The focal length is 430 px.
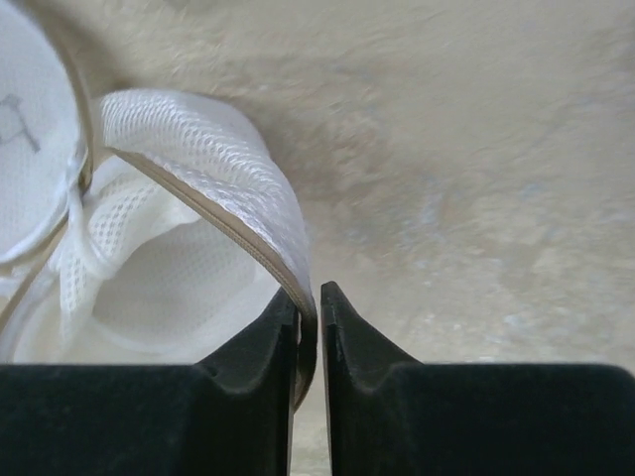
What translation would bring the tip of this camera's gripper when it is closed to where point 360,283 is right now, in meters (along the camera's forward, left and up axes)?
(0.107, -0.029, -0.009)

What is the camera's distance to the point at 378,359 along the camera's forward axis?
0.265 feet

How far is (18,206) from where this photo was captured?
0.255 metres

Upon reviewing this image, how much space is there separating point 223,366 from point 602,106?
0.787 feet

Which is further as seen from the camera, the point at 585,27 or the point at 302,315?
the point at 585,27

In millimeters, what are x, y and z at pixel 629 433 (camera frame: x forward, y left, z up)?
(30, -22, -14)

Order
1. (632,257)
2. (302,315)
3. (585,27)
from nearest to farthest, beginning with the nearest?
(302,315) < (585,27) < (632,257)

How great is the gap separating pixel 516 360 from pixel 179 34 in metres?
0.272

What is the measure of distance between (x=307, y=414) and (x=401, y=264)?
0.118 metres

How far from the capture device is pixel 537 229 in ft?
0.785

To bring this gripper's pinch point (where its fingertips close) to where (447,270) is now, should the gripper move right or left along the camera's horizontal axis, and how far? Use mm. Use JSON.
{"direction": "right", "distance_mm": 79}

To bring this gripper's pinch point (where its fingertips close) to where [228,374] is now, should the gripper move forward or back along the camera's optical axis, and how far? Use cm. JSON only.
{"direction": "back", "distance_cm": 7.8}

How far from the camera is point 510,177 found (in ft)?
0.771

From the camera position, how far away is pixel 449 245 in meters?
0.246

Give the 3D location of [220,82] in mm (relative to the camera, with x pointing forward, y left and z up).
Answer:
(240, 54, 87)

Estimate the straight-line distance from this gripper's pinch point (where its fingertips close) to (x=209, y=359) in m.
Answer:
0.070

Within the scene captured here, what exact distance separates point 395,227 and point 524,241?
7.3 cm

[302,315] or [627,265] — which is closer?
[302,315]

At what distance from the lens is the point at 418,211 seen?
9.61 inches

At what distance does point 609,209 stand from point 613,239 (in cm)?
1.7

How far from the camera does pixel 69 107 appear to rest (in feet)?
0.784

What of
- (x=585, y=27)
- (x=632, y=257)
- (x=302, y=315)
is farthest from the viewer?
(x=632, y=257)

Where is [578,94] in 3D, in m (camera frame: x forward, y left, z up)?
(0.223, -0.136, 0.075)

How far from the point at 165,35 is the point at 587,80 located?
22.7cm

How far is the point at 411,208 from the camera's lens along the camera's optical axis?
0.244 meters

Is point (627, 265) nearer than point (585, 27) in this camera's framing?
No

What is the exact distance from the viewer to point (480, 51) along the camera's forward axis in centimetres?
22.4
